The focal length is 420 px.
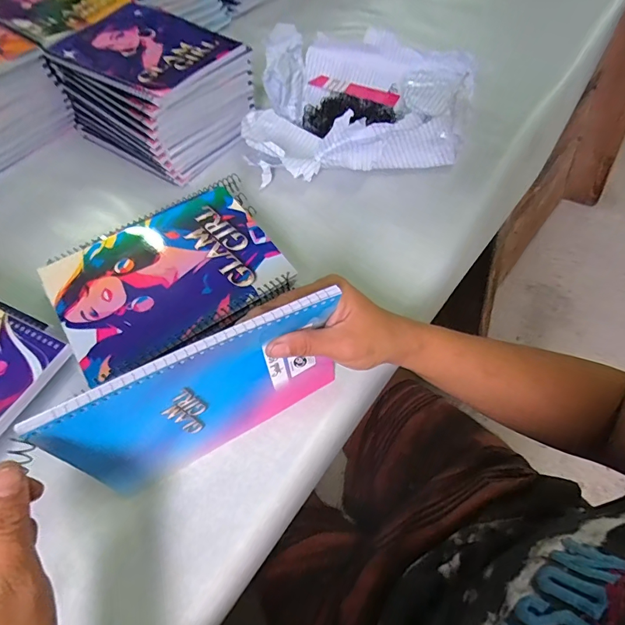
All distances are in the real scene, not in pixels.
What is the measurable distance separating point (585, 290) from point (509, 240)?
1.204 ft

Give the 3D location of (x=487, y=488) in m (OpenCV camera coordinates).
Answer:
(0.179, 0.180, 0.425)

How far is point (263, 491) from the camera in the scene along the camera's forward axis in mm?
337

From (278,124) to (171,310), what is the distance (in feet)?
1.057

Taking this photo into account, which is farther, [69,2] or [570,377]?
[69,2]

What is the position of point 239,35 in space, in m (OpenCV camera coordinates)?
(-0.143, -0.542, 0.813)

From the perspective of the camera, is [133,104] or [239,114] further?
[239,114]

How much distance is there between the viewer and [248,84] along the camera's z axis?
526 mm

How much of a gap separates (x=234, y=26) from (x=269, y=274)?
66.2 cm

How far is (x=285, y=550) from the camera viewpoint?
46.0 centimetres

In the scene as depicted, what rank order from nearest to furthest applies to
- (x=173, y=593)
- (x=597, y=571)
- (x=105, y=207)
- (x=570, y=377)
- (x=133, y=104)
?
(x=597, y=571) → (x=173, y=593) → (x=570, y=377) → (x=133, y=104) → (x=105, y=207)

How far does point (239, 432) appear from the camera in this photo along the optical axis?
14.34 inches

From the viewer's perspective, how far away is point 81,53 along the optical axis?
494 mm

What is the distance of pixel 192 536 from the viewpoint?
320 millimetres

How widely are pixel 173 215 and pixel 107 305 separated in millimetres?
117

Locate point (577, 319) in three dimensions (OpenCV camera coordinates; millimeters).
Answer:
(853, 22, 1340)

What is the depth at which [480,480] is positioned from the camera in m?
0.429

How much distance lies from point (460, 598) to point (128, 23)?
2.357ft

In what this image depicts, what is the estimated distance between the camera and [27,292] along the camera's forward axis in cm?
45.1

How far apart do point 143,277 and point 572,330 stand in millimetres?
1361

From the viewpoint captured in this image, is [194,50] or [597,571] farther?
[194,50]

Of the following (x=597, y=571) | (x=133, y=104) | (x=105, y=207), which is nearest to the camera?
(x=597, y=571)

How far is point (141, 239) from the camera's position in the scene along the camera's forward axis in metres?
0.409
